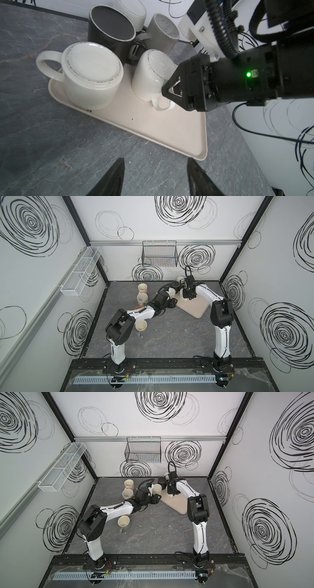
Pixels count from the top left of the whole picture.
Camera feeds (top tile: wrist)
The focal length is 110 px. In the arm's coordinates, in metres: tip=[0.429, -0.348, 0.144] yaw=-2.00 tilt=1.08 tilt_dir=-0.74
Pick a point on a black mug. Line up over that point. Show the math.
Black mug: at (110, 27)
Where the gripper would land: (116, 166)
Error right in the picture ≈ -0.067 m
Error up in the picture ≈ 0.190 m
Picture right, in the arm's axes = (cos(yaw), sin(yaw)) = (cos(-2.00), sin(-2.00)) = (-0.416, -0.909)
Picture up, in the arm's axes = (-sin(yaw), cos(yaw)) = (0.909, -0.416)
Move = error right × picture right + error up × picture up = -0.067 × (-0.416, -0.909) + 0.190 × (0.909, -0.416) = (0.201, -0.018) m
Target = tip + move = (0.429, -0.348) + (0.201, -0.018) = (0.630, -0.366) m
Distance to move = √(0.201² + (-0.018)²) = 0.202 m
Lined up already (within 0.02 m)? 0.202 ≥ 0.02, so no
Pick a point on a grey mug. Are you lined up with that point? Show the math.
Grey mug: at (163, 32)
Where the gripper would land: (116, 166)
Error right in the picture ≈ 0.029 m
Error up in the picture ≈ 0.232 m
Picture right, in the arm's axes = (cos(yaw), sin(yaw)) = (cos(-2.00), sin(-2.00)) = (-0.416, -0.909)
Picture up, in the arm's axes = (-sin(yaw), cos(yaw)) = (0.909, -0.416)
Move = error right × picture right + error up × picture up = 0.029 × (-0.416, -0.909) + 0.232 × (0.909, -0.416) = (0.199, -0.123) m
Target = tip + move = (0.429, -0.348) + (0.199, -0.123) = (0.628, -0.471) m
Distance to move = √(0.199² + (-0.123)²) = 0.234 m
Lined up (within 0.02 m)? 0.234 ≥ 0.02, so no
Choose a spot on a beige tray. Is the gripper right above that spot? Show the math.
Beige tray: at (170, 132)
Where the gripper would land: (116, 166)
Error right in the picture ≈ 0.120 m
Error up in the picture ≈ 0.071 m
Picture right, in the arm's axes = (cos(yaw), sin(yaw)) = (cos(-2.00), sin(-2.00)) = (-0.416, -0.909)
Picture up, in the arm's axes = (-sin(yaw), cos(yaw)) = (0.909, -0.416)
Move = error right × picture right + error up × picture up = 0.120 × (-0.416, -0.909) + 0.071 × (0.909, -0.416) = (0.015, -0.139) m
Target = tip + move = (0.429, -0.348) + (0.015, -0.139) = (0.444, -0.487) m
Distance to move = √(0.015² + (-0.139)²) = 0.140 m
Lined up (within 0.02 m)? 0.140 ≥ 0.02, so no
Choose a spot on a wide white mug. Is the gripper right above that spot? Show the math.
Wide white mug: at (91, 74)
Where the gripper would land: (116, 166)
Error right in the picture ≈ -0.072 m
Error up in the picture ≈ 0.102 m
Picture right, in the arm's axes = (cos(yaw), sin(yaw)) = (cos(-2.00), sin(-2.00)) = (-0.416, -0.909)
Picture up, in the arm's axes = (-sin(yaw), cos(yaw)) = (0.909, -0.416)
Move = error right × picture right + error up × picture up = -0.072 × (-0.416, -0.909) + 0.102 × (0.909, -0.416) = (0.123, 0.023) m
Target = tip + move = (0.429, -0.348) + (0.123, 0.023) = (0.552, -0.325) m
Distance to move = √(0.123² + 0.023²) = 0.125 m
Lined up (within 0.02 m)? 0.125 ≥ 0.02, so no
